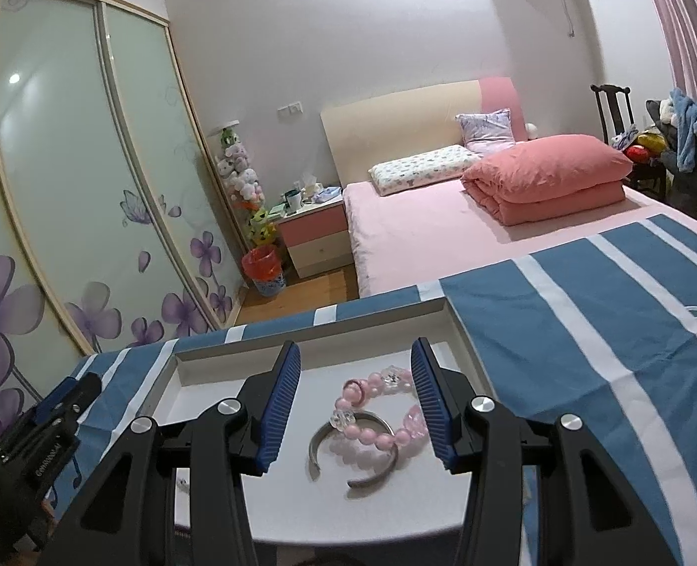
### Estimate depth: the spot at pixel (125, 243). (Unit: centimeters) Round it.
About 110 centimeters

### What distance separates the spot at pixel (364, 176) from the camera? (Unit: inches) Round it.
About 81 inches

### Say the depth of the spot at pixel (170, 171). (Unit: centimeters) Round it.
About 150 centimeters

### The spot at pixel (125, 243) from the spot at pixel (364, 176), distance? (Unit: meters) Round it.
About 1.57 meters

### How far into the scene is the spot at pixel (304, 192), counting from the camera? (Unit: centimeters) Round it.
About 203 centimeters

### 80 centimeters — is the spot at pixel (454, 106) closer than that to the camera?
No

